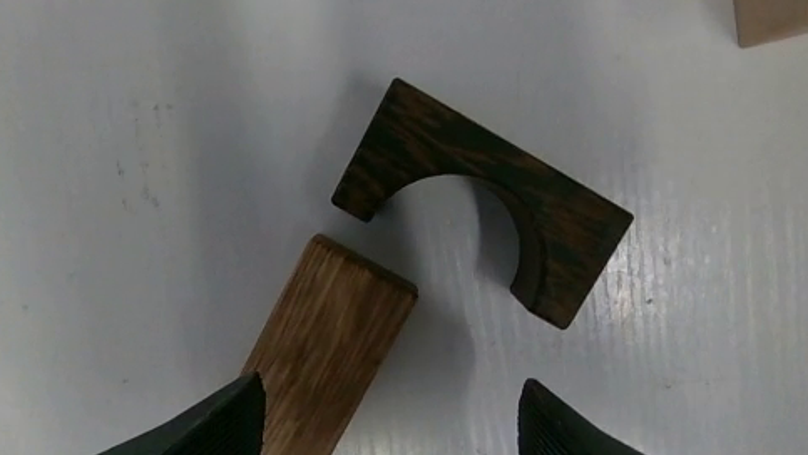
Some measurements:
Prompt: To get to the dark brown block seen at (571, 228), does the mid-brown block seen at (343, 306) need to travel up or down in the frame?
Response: up

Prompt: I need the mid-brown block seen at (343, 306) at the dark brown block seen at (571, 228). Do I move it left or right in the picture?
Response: right

